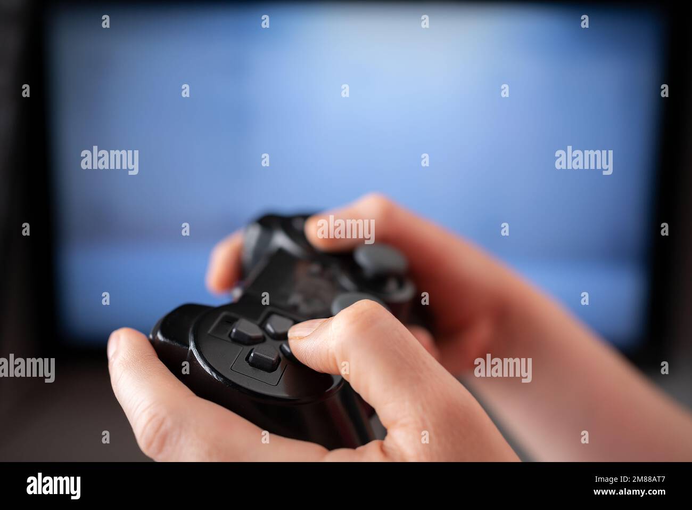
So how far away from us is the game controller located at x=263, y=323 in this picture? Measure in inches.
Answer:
About 12.0 in.
